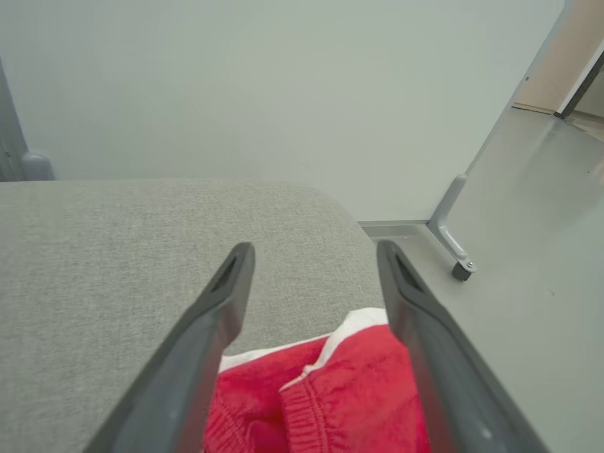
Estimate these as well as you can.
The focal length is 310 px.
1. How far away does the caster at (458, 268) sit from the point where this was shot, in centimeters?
It's 94.5 centimeters away.
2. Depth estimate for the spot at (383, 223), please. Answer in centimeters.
It's about 92.1 centimeters away.
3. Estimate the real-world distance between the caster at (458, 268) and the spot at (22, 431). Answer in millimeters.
Best guess: 1013 millimeters.
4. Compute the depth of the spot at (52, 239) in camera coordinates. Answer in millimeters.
Roughly 224 millimeters from the viewpoint.
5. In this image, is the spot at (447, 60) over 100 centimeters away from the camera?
No.
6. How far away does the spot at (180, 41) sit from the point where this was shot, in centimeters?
It's about 46.6 centimeters away.
